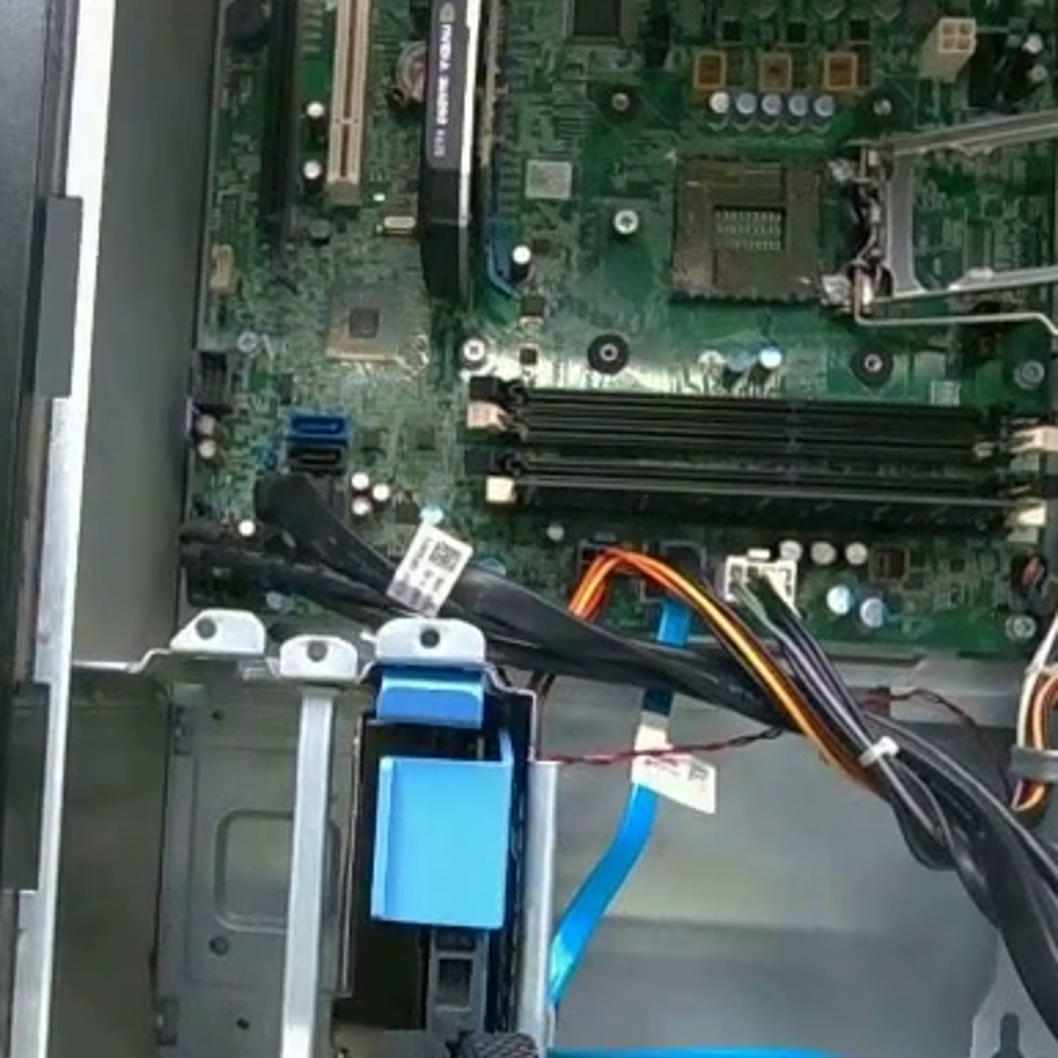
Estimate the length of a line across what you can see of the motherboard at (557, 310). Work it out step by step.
Real span ≈ 23.8 cm
Edge pixels: (203, 300), (1038, 324)
Apparent span = √((1038 - 203)² + (324 - 300)²) = 835 px
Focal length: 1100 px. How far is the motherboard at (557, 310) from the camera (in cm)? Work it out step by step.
Depth = focal length × real span / apparent span = 1100 × 23.8 / 835 = 31.4 cm
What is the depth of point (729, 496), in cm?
28.1
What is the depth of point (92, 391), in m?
0.173
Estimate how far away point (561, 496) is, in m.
0.291
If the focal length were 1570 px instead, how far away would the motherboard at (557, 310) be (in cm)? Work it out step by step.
Depth = focal length × real span / apparent span = 1570 × 23.8 / 835 = 44.7 cm
